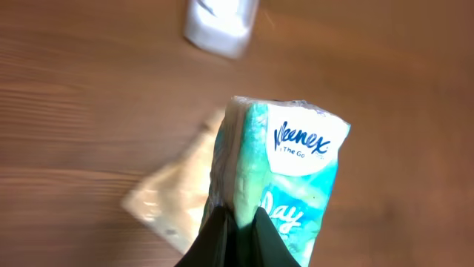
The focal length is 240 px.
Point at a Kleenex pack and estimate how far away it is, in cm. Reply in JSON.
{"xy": [280, 138], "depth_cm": 9.2}
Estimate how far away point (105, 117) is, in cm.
37.0
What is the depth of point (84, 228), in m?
0.329
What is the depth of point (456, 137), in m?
0.662
